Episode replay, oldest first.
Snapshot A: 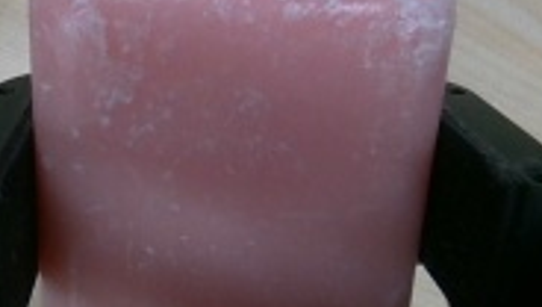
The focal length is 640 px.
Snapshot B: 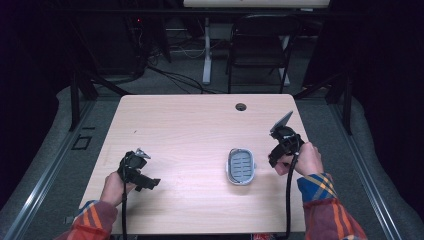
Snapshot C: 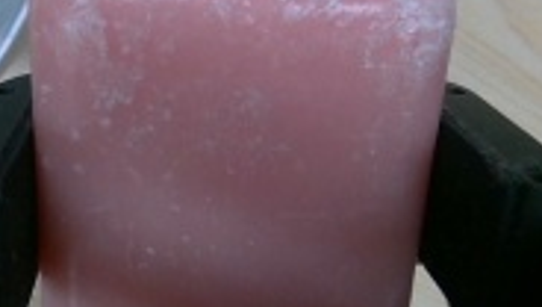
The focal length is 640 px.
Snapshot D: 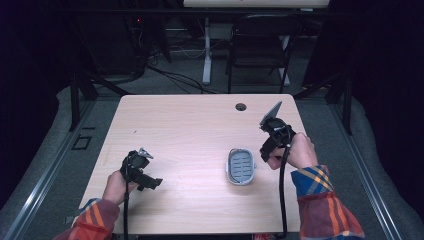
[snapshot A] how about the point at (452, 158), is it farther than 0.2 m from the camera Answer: no
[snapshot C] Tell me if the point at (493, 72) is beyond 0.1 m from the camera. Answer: yes
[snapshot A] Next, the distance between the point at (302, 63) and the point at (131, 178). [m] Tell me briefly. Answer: roughly 0.025 m
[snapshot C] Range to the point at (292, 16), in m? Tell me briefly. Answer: Depth: 0.073 m.
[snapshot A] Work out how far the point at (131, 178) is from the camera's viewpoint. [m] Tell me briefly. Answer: Estimated at 0.078 m.
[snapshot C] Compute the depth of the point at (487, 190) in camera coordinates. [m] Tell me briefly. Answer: Approximately 0.081 m.
